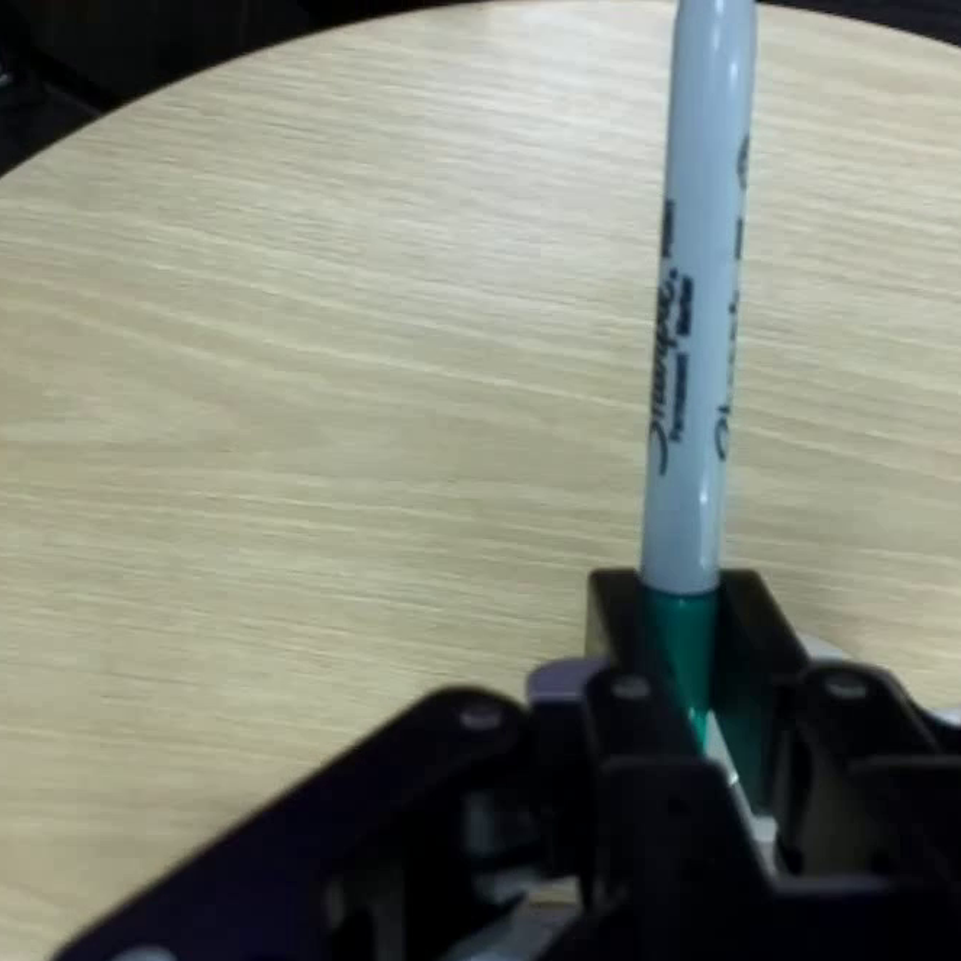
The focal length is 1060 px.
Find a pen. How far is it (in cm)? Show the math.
Pixel: (686, 592)
Edge pixels: (653, 365), (733, 370)
Size in pixels = sqrt((733 - 653)^2 + (370 - 365)^2) = 80 px
Real size ≈ 1.1 cm
Distance from the camera = focal length * real size / size in pixels = 1060 * 1.1 / 80 = 14.6 cm
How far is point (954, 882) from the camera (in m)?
0.088
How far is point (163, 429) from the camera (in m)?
0.437
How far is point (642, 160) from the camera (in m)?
0.407
